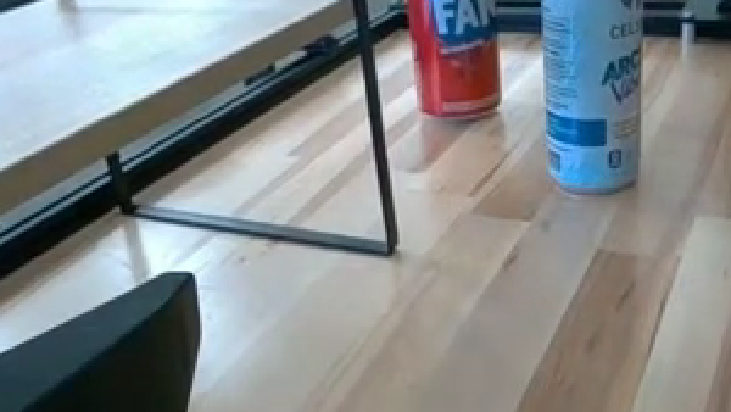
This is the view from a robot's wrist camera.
Next, the distance between the spot at pixel [561, 164] and the spot at pixel [525, 286]. [centimetres] Round it. Answer: 11 cm
farther from camera: the spot at pixel [335, 381] or the spot at pixel [520, 142]? Answer: the spot at pixel [520, 142]
Along the viewing direction, how far away is the spot at pixel [561, 164], in centimetres? Round it. Answer: 48 cm
distance from camera to the spot at pixel [695, 10], in centimetres? Round it. Answer: 71 cm
From the camera's point of view, which is nearer: the spot at pixel [137, 337] or the spot at pixel [525, 286]? Answer: the spot at pixel [137, 337]
How far off is the spot at pixel [415, 271] from whoever took this picture, in centimetres? Round it. Answer: 43 cm
Could you tell me how far apart the spot at pixel [695, 10] and the spot at pixel [335, 381] really are, in centimetres? Round it. Answer: 55 cm
